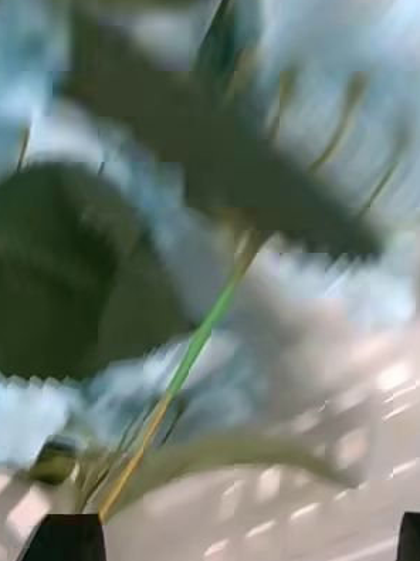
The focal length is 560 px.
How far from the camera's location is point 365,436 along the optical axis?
26.5cm

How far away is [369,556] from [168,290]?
0.124 meters

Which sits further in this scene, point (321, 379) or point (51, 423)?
point (321, 379)

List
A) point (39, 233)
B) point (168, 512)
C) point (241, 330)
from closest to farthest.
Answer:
point (39, 233) < point (241, 330) < point (168, 512)

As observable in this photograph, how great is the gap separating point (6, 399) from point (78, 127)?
0.108 m

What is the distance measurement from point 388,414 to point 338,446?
0.029 meters

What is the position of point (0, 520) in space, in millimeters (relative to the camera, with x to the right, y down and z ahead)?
(-96, 111, 269)

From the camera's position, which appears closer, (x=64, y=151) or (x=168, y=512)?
(x=64, y=151)

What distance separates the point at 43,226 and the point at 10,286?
0.024m

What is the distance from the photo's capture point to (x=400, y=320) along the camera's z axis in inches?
10.01

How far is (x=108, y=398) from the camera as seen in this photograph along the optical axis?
0.235m

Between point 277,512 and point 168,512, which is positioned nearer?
point 277,512

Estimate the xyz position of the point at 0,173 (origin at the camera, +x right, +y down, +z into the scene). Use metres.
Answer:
(-0.079, -0.041, 0.216)

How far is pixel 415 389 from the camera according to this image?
262 millimetres

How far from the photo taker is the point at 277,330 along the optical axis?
0.278 metres

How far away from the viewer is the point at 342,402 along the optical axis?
0.924ft

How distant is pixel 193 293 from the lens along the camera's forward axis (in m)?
0.208

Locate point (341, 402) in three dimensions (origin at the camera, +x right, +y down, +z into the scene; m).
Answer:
(0.067, 0.062, 0.282)

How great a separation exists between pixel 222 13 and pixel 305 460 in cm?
20.5

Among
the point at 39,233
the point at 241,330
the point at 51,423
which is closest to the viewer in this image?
the point at 39,233

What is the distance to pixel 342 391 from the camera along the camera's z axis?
0.918 feet

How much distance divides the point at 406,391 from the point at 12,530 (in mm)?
197

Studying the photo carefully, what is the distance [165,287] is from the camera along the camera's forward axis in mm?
205
